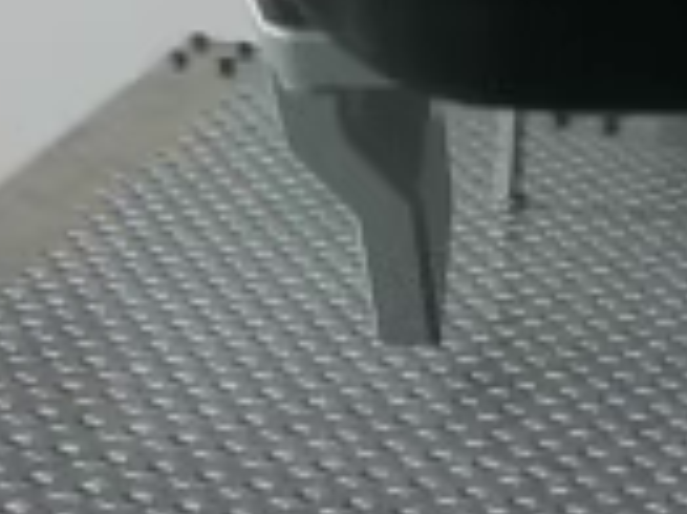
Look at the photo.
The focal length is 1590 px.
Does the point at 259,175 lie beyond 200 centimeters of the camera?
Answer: No
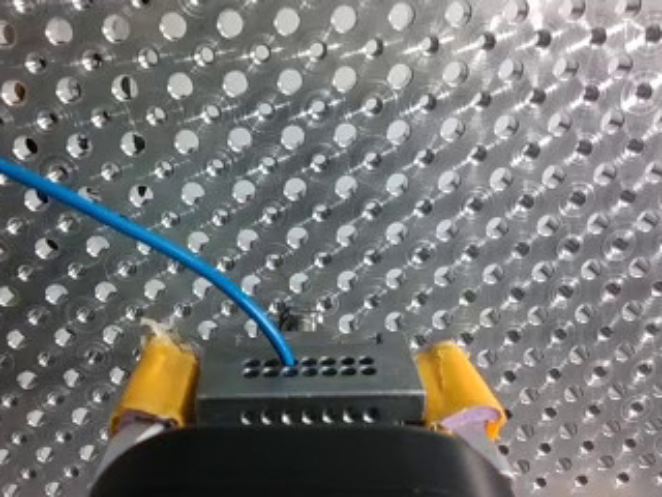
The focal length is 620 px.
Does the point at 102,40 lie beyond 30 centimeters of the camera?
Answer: No
